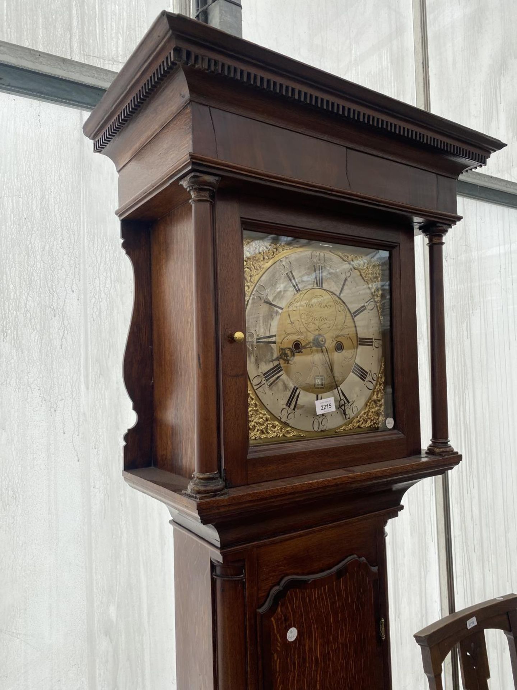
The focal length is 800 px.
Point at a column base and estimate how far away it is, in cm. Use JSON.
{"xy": [205, 486], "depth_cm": 110.5}
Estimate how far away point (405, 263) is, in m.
1.387
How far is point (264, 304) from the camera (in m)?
1.211
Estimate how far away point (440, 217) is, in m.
1.378
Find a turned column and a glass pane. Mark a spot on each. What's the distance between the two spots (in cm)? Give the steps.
Turned column: pixel (205, 338), depth ~ 111.7 cm
Glass pane: pixel (316, 338), depth ~ 126.6 cm
Difference across the image ~ 16.6 cm
Depth difference = 126.6 - 111.7 = 14.9 cm
Total distance = sqrt(difference across the image**2 + depth difference**2) = sqrt(16.6**2 + 14.9**2) = 22.3 cm
